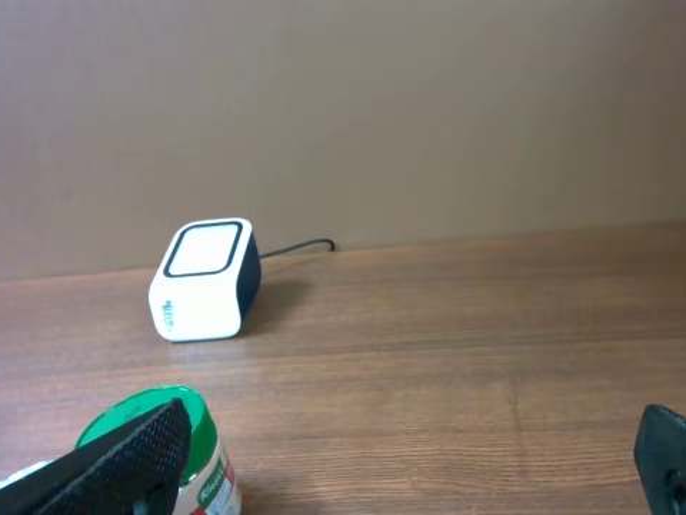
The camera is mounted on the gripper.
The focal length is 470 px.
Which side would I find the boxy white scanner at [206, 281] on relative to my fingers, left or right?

Left.

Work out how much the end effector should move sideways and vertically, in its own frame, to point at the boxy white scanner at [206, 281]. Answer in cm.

20.6 centimeters to the left / 14.1 centimeters down.

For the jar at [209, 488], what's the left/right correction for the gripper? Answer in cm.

11.1 centimeters to the left.

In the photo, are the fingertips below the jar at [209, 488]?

No.

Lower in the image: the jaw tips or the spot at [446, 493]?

The spot at [446, 493].

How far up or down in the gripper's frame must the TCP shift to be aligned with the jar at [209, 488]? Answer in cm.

14.7 centimeters down.

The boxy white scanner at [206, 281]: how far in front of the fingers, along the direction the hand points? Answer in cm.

Roughly 33.2 centimeters.

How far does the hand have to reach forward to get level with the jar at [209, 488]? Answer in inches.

Roughly 4.0 inches.

